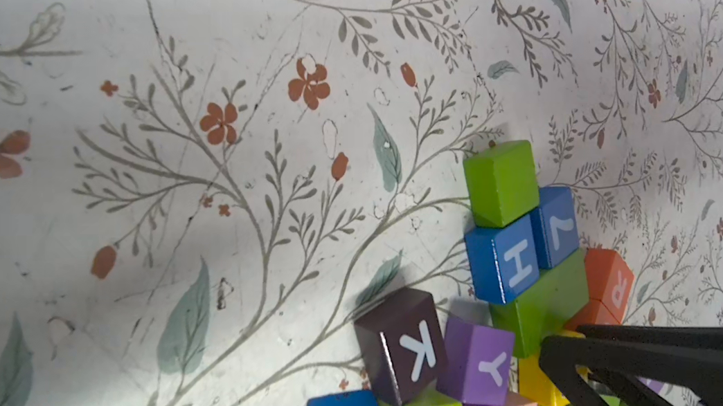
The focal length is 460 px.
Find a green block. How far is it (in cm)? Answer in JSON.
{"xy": [501, 186], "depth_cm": 20.6}
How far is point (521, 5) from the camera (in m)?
0.24
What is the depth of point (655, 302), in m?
0.34
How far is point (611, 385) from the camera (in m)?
0.21
